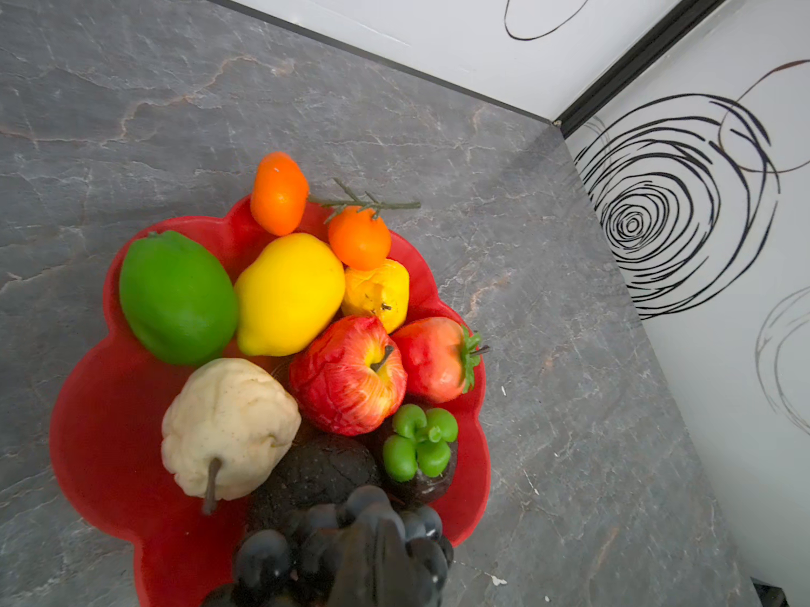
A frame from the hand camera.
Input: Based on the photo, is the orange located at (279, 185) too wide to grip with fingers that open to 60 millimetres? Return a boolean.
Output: false
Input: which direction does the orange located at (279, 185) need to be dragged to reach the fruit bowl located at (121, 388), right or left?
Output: left
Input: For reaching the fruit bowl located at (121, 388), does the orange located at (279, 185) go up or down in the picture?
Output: down
